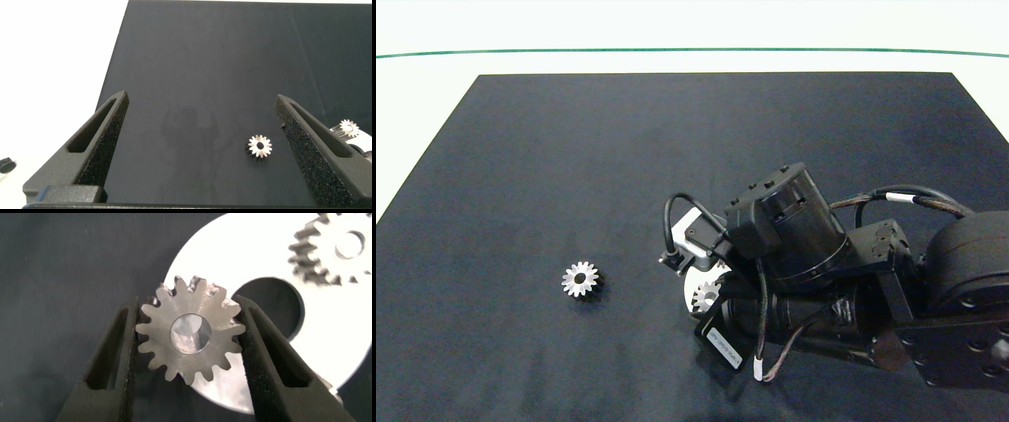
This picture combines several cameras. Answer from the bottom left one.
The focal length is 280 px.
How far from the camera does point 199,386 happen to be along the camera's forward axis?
189 millimetres

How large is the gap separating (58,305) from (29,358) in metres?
0.05

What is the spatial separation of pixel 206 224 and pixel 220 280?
0.126 feet

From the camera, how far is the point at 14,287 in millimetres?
190

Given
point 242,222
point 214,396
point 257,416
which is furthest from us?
point 214,396

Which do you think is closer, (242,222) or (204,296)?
(204,296)

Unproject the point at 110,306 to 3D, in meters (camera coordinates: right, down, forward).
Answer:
(-0.054, -0.008, 0.191)

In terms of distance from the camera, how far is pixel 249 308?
0.11 m

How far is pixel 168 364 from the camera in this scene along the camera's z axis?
0.348 ft

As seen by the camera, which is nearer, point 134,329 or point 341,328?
point 134,329

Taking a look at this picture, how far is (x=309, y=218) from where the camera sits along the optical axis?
169 millimetres

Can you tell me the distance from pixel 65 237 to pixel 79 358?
8.8 centimetres

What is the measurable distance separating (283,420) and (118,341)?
5.7 cm

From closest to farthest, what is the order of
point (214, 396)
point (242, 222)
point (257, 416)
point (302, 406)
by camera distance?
1. point (302, 406)
2. point (257, 416)
3. point (242, 222)
4. point (214, 396)

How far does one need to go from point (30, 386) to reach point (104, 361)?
154 mm

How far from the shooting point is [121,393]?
7.3 cm

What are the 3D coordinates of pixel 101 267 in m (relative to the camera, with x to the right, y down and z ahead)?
(-0.059, -0.035, 0.187)

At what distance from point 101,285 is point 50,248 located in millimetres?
44

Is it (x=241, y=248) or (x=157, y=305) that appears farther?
(x=241, y=248)

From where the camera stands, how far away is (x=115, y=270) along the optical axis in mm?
187

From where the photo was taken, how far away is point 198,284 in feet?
0.33

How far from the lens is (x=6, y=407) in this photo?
0.673 ft

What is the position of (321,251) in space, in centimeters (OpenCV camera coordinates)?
(7.0, -3.5, 15.0)
